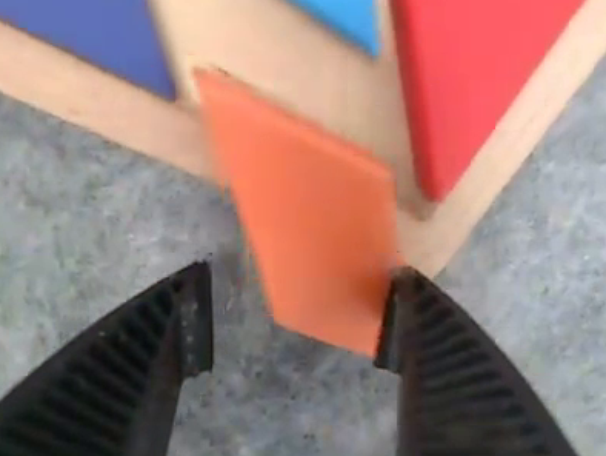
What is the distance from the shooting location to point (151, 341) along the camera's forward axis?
10.7 centimetres

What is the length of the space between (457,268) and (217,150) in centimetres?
6.3

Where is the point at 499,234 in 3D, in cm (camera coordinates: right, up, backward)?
(4.1, -0.1, -14.9)

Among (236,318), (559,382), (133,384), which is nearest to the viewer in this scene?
(133,384)

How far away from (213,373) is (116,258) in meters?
0.03

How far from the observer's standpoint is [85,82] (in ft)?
0.34

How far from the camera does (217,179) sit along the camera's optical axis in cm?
11.7

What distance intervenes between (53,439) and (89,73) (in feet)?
0.17

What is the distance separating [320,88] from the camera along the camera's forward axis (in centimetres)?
12.1

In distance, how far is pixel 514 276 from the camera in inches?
6.11

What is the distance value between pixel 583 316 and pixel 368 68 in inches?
3.35

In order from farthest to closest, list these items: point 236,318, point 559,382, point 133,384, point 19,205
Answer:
1. point 559,382
2. point 236,318
3. point 19,205
4. point 133,384

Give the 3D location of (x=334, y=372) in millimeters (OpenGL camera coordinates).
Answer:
(7, -31, -154)

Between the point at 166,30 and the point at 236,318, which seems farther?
the point at 236,318

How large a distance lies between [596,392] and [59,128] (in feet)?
0.47

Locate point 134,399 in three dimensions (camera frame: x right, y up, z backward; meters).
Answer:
(-0.023, -0.023, -0.096)

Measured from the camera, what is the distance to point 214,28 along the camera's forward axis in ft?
0.36

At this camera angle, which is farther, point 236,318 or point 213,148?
point 236,318

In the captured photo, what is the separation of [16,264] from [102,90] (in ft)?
0.13

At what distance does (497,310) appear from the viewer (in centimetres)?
15.8

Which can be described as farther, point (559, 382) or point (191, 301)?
point (559, 382)

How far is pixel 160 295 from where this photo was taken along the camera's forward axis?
0.378ft

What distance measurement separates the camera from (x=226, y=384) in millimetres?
149
